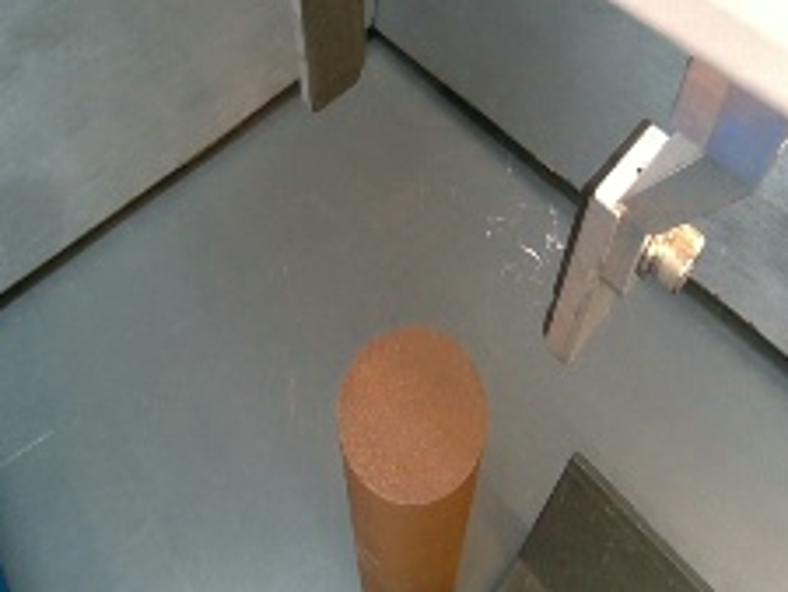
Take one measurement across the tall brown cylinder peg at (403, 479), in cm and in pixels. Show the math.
Physical size ≈ 3.2 cm
Opposite edges: (348, 479), (474, 479)
Apparent size = 474 − 348 = 126 px
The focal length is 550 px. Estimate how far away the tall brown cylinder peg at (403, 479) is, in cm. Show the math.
Distance = focal length × physical size / apparent size = 550 × 3.2 / 126 = 14.0 cm
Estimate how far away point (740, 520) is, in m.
0.234
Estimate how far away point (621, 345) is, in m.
0.276
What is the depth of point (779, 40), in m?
0.060
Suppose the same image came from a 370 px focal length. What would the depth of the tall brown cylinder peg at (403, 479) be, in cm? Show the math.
Distance = focal length × physical size / apparent size = 370 × 3.2 / 126 = 9.4 cm
